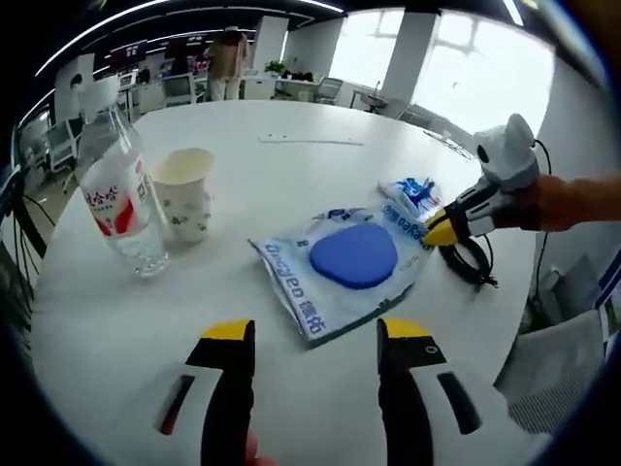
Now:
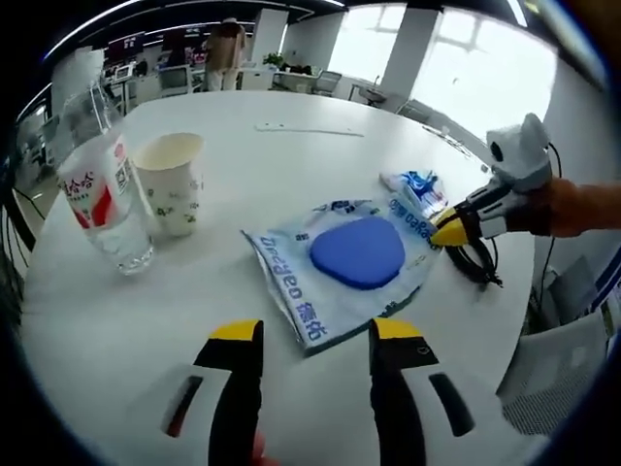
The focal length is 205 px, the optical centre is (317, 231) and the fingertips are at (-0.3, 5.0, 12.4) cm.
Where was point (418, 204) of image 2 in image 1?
[414, 210]
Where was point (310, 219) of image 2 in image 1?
[310, 227]
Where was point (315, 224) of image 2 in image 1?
[314, 231]
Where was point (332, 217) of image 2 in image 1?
[329, 225]
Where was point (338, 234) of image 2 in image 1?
[335, 240]
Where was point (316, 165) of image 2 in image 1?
[317, 175]
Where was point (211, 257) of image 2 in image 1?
[220, 262]
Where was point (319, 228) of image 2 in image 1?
[318, 235]
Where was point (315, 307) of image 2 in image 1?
[315, 304]
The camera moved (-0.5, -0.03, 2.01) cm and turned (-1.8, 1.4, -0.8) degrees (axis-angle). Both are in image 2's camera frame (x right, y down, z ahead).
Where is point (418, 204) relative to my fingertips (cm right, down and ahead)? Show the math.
Match in image 1: (414, 210)
Lens distortion: small
Corrected for the turn = (414, 210) rotated by (1.8, -1.4, 0.8) degrees = (409, 205)
Disparity in x = 409 - 418 = -9 px, too small to triangulate
Depth ≈ 26.9 cm
Right of the camera ≈ 14.7 cm
Down from the camera ≈ -3.9 cm
Offset = (right, down, depth) - fingertips = (14.7, -3.9, 26.9) - (-0.3, 5.0, 12.4) = (15.0, -8.9, 14.5) cm
Is that point where the fingertips would close? no
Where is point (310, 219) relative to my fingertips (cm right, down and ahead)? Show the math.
Match in image 1: (310, 227)
Lens distortion: small
Corrected for the turn = (310, 227) rotated by (1.8, -1.4, 0.8) degrees = (305, 220)
Disparity in x = 305 - 310 = -5 px, too small to triangulate
Depth ≈ 20.4 cm
Right of the camera = (x - centre x) · depth / focal length = (310 - 317) · 20.4 / 205 = -0.7 cm
Down from the camera = (y - centre y) · depth / focal length = (219 - 231) · 20.4 / 205 = -1.2 cm
Offset = (right, down, depth) - fingertips = (-0.7, -1.2, 20.4) - (-0.3, 5.0, 12.4) = (-0.4, -6.2, 8.0) cm
Is that point where the fingertips would close? no
